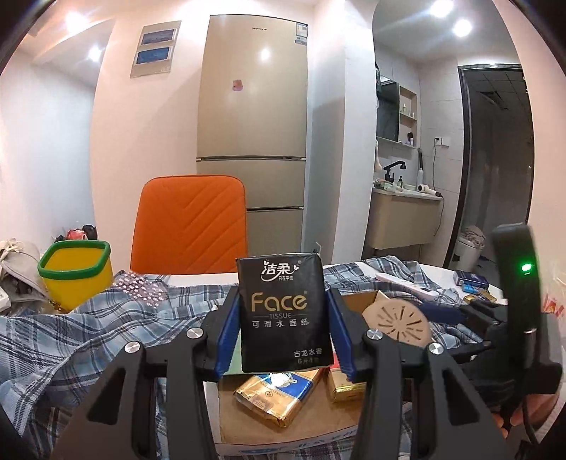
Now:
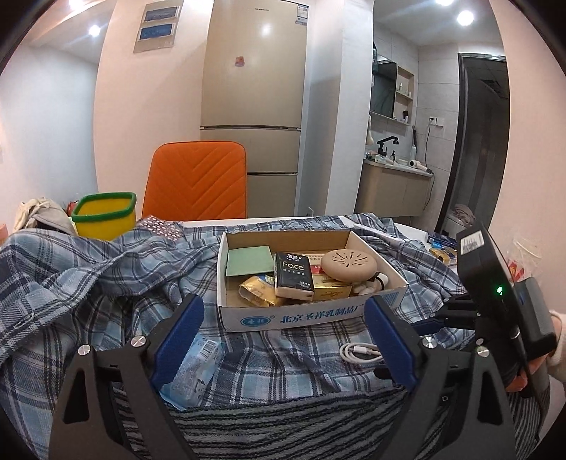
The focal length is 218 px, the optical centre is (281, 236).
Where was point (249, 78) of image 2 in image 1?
[248, 103]
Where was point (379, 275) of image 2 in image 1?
hidden
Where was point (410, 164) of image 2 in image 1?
[419, 188]
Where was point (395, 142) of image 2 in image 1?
[402, 166]
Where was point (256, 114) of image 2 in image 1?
[256, 143]
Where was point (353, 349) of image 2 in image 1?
out of view
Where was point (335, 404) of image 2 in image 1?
out of view
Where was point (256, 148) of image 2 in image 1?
[257, 181]
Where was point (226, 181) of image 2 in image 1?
[223, 223]
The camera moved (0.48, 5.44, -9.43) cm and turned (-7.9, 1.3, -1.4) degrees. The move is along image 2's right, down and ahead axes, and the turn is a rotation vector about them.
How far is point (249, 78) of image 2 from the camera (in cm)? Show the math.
Match in image 1: (248, 103)
Lens distortion: too large to triangulate
Estimated depth ≈ 84.3 cm
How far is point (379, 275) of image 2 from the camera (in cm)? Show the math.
Match in image 1: hidden, so can't triangulate
Estimated depth ≈ 28.5 cm
